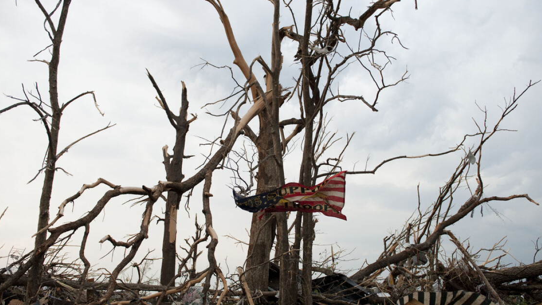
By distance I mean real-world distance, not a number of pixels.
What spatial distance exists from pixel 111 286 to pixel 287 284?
2.18 metres

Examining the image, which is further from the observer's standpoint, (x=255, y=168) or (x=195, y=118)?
(x=195, y=118)

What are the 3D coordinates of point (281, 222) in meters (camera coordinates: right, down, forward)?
(0.14, 0.94, 5.40)

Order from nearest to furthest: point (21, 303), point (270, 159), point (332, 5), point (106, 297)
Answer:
point (106, 297), point (21, 303), point (332, 5), point (270, 159)

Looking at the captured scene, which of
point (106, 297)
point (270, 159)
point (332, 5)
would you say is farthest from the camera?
point (270, 159)

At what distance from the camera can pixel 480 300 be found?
158 inches

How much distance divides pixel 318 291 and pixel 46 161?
4257 millimetres

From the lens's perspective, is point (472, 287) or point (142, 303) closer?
point (142, 303)

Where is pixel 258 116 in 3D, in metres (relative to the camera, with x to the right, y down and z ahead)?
(-0.23, -0.69, 7.72)

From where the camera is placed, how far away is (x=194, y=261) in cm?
494

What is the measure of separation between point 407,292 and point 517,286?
2007 mm

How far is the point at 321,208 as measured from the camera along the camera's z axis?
491 centimetres

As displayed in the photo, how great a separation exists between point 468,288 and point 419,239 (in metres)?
1.36

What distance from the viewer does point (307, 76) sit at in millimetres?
6019

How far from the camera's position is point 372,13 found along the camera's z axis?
616cm

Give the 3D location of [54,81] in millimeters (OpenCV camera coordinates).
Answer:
(-2865, -934, 5349)

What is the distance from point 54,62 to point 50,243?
2381 millimetres

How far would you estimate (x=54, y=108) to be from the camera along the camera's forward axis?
531 cm

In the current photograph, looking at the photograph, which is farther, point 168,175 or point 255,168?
point 168,175

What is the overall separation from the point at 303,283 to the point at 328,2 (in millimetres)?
4044

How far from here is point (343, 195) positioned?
4872 mm

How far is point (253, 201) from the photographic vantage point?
4.92m

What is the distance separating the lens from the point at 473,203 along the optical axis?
704 cm
